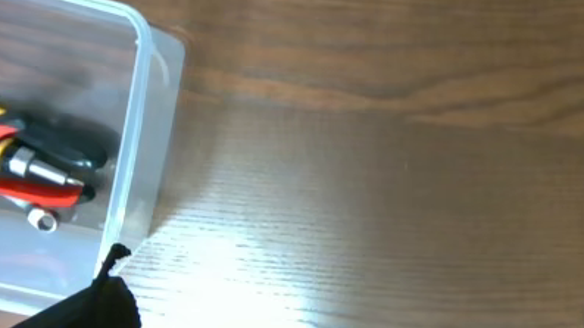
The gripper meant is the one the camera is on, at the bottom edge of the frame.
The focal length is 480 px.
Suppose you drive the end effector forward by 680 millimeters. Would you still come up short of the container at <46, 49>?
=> Nope
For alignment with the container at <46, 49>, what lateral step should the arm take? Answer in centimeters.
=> 23.5 centimeters to the left or so.
